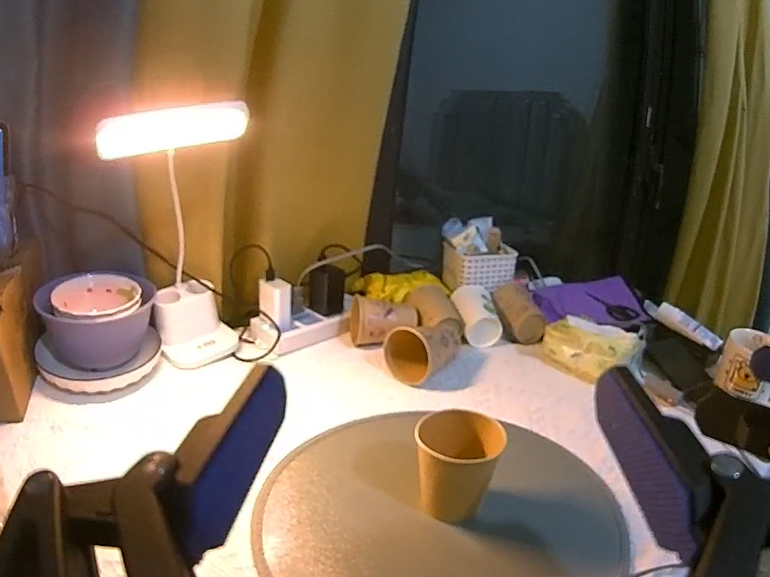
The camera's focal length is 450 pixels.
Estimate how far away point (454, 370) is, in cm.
58.7
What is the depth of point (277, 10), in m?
0.504
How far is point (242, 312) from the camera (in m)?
0.605
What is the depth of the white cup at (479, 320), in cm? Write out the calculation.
Physical size: about 9.9 cm
Edges: (467, 285), (488, 345)
Apparent size = sqrt((488 - 467)^2 + (345 - 285)^2) = 64 px
Depth = focal length * physical size / apparent size = 450 * 9.9 / 64 = 69.6 cm
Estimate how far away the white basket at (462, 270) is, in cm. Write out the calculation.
Physical size: about 11.8 cm
Edges: (443, 264), (515, 268)
Apparent size = sqrt((515 - 443)^2 + (268 - 264)^2) = 72 px
Depth = focal length * physical size / apparent size = 450 * 11.8 / 72 = 73.8 cm
